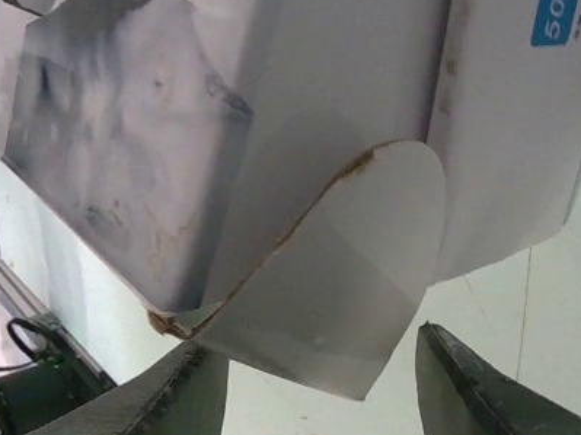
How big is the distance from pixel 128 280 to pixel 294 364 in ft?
0.110

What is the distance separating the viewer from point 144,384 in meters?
0.102

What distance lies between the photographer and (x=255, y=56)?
0.094 metres

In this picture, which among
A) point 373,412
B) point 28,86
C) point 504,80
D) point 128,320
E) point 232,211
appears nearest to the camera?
point 232,211

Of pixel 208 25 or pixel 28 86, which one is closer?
pixel 208 25

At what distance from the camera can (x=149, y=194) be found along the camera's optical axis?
109mm

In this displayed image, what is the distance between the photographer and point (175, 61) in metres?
0.106

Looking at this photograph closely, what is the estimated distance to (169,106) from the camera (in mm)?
107

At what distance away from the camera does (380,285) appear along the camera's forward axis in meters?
0.118

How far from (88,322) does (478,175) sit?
467 mm

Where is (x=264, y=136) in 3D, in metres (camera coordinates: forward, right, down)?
(0.097, -0.004, -0.012)

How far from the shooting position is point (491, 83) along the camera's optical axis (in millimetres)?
119

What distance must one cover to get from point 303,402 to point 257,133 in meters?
0.218

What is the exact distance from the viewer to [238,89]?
9.6cm

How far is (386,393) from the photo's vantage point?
240 millimetres

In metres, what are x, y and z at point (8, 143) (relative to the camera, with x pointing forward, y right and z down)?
(0.158, -0.069, -0.018)

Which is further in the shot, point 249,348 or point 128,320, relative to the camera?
point 128,320

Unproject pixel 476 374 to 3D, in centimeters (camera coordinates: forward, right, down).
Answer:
(10.3, 3.2, 2.7)

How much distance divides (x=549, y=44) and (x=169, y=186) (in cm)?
8.2

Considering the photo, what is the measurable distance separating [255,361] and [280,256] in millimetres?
21

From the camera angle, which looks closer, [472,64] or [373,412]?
[472,64]

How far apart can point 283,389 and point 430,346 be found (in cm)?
19.1

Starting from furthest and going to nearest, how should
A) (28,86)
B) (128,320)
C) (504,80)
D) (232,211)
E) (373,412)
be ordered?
(128,320) > (373,412) > (28,86) > (504,80) > (232,211)
